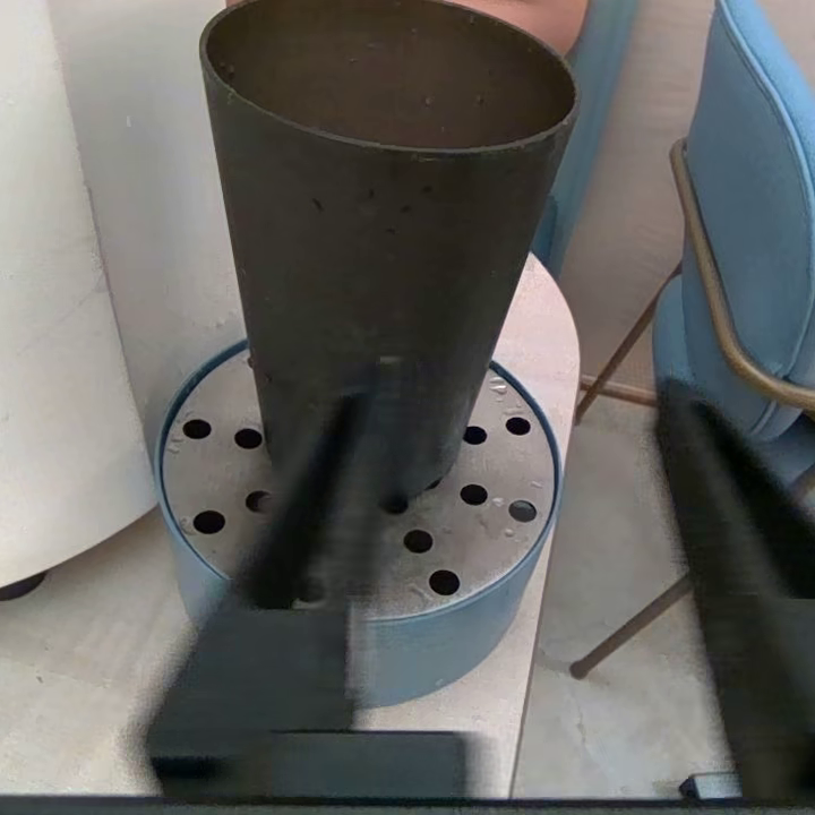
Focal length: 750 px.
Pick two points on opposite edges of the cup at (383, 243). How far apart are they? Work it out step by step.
Physical size ≈ 6.5 cm
Endpoints: (222, 189), (515, 288)
Size in pixels = √((515 − 222)² + (288 − 189)²) = 309 px
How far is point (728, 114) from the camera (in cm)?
70.1
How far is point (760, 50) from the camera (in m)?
0.631
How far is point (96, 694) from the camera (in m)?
0.213
